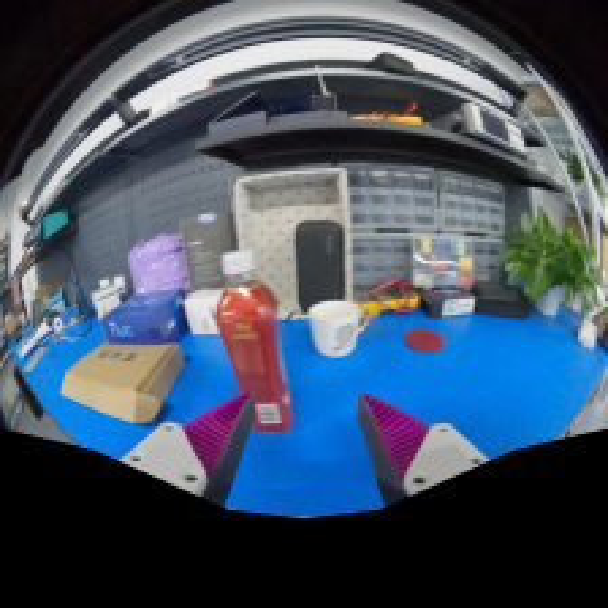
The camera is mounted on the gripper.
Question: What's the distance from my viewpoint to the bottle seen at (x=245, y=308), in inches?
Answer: 8

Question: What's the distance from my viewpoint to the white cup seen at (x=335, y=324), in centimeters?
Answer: 38

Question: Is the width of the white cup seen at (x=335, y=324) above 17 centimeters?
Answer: no

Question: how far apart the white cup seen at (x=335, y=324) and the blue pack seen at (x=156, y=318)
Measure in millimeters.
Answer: 359

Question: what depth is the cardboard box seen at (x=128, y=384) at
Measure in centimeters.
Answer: 25

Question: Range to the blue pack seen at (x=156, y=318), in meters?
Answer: 0.42

